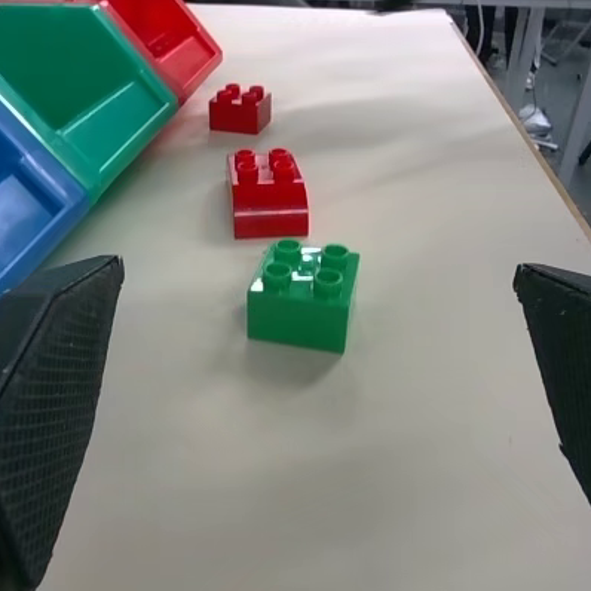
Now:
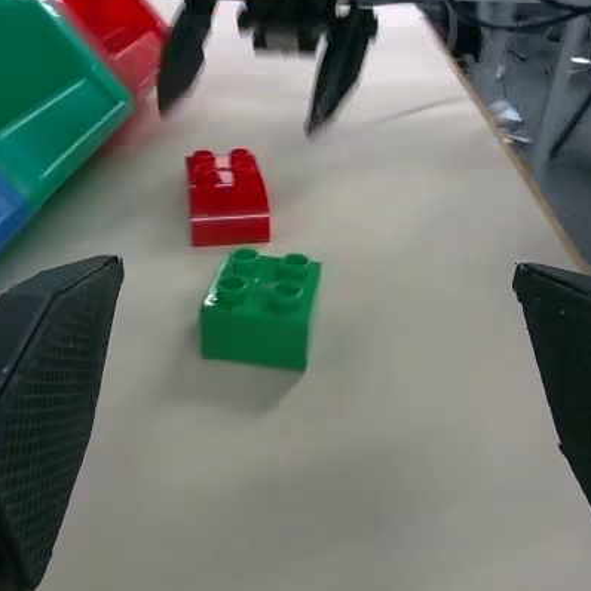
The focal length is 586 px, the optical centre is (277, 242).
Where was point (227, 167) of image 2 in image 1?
[268, 165]
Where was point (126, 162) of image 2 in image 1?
[170, 161]
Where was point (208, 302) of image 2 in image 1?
[254, 288]
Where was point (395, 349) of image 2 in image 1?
[428, 336]
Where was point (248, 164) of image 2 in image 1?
[287, 162]
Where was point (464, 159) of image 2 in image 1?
[494, 161]
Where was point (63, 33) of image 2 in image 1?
[113, 38]
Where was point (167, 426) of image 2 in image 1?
[218, 399]
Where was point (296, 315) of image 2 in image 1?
[336, 300]
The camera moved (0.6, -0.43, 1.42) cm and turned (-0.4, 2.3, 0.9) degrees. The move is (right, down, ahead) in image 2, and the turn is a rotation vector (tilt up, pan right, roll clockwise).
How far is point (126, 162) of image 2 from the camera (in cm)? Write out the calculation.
In image 1: (170, 161)
Lens distortion: small
Without the rotation = (170, 161) rotated by (0.4, -2.3, -0.9) degrees = (144, 158)
Parallax in x = 144 − 126 = 18 px
Pixels from centre = 144 − 277 = -133 px
Depth = (focal length × move right − pixels from centre × move ahead) / parallax = (586 × 0.6 − (-133) × 1.42) / 18 = (351.6 − (-188.86)) / 18 = 540.46 / 18 = 30.0 cm
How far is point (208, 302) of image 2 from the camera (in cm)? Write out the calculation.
In image 1: (254, 288)
Lens distortion: small
Without the rotation = (254, 288) rotated by (0.4, -2.3, -0.9) degrees = (231, 285)
Parallax in x = 231 − 208 = 23 px
Pixels from centre = 231 − 277 = -46 px
Depth = (focal length × move right − pixels from centre × move ahead) / parallax = (586 × 0.6 − (-46) × 1.42) / 23 = (351.6 − (-65.32)) / 23 = 416.92 / 23 = 18.1 cm
